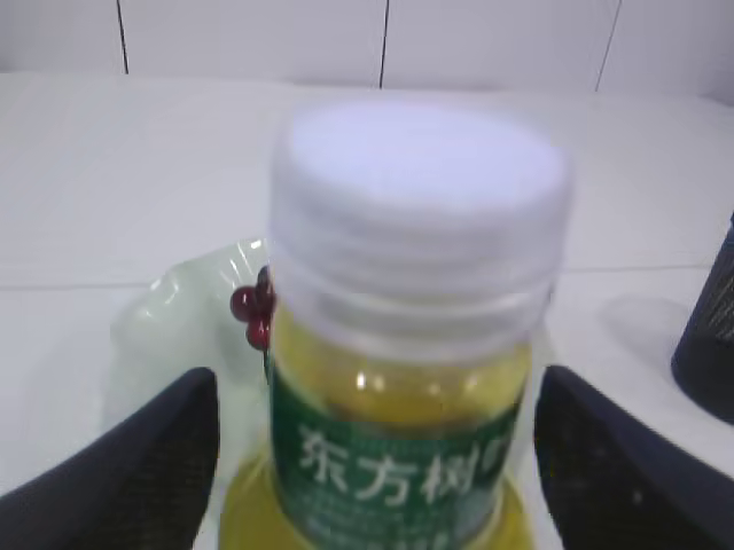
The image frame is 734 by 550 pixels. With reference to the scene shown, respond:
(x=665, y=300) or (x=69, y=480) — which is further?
(x=665, y=300)

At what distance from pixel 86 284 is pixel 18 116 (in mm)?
412

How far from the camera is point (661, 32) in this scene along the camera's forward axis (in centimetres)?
96.5

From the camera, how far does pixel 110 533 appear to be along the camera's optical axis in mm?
74

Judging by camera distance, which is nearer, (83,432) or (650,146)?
(83,432)

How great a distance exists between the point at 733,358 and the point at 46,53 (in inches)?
36.72

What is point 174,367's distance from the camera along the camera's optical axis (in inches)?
11.20

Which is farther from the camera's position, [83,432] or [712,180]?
[712,180]

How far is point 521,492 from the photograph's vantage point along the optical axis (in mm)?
276

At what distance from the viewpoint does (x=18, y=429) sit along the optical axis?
286 millimetres

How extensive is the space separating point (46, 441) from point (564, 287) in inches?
14.10

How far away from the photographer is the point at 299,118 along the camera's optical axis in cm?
70.2

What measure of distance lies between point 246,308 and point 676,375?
26.9 cm

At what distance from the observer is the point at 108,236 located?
1.499ft

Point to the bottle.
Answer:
(401,379)

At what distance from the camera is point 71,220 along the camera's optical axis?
477 millimetres

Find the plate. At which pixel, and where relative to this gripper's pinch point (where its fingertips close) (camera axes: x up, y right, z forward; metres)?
[173,311], offset (0.003, -0.105, 0.181)

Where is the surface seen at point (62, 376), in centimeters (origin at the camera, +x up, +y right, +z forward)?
(-6.7, -17.1, 32.0)

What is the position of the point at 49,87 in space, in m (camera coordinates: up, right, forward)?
(0.238, -0.445, 0.799)
